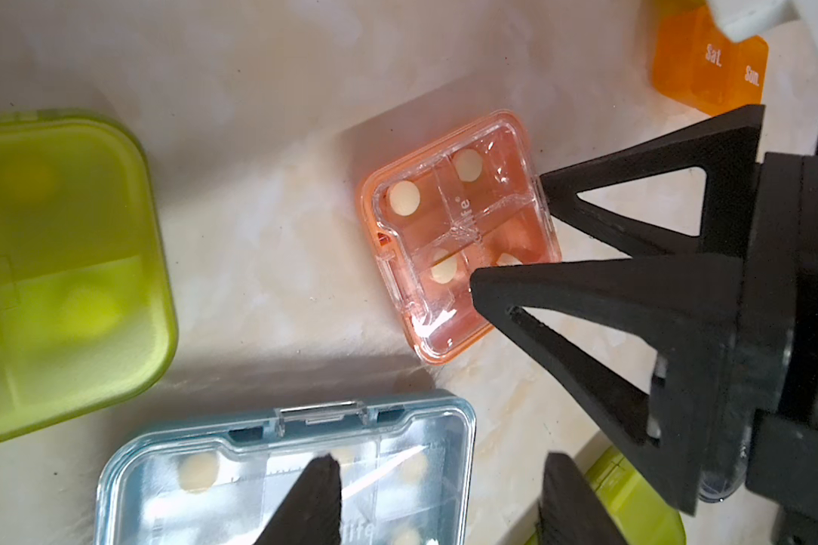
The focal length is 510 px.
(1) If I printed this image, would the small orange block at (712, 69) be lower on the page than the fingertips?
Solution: No.
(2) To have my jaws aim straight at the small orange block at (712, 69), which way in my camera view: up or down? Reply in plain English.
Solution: To be aimed dead at the small orange block at (712, 69), I should move in my camera view up.
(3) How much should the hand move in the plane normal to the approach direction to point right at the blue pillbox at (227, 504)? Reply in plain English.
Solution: To line the gripper up with the blue pillbox at (227, 504) in its own frame, it should move 58 millimeters to the left and 49 millimeters down.
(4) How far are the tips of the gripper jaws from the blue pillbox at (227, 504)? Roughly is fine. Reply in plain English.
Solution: The blue pillbox at (227, 504) sits 83 millimeters from the gripper's fingertips.
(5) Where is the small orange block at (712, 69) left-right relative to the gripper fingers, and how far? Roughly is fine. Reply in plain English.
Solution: Measured left/right from the fingertips, the small orange block at (712, 69) sits 134 millimeters to the right.
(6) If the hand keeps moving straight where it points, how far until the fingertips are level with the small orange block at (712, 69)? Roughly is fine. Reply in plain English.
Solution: In the pointing direction, the distance still to close between the jaws and the small orange block at (712, 69) is 180 millimeters.
